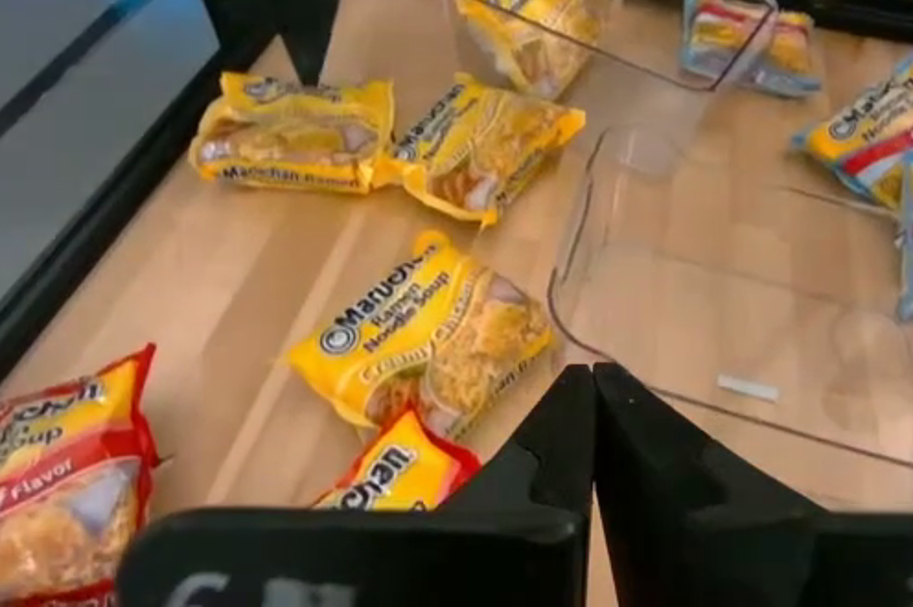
> How far should I advance the hand so its fingertips are level with the yellow packet at (435,335), in centimeters?
22.2 centimeters forward.
> Right or left: which way to slide the gripper toward the yellow packet at (435,335)?
Looks like left.
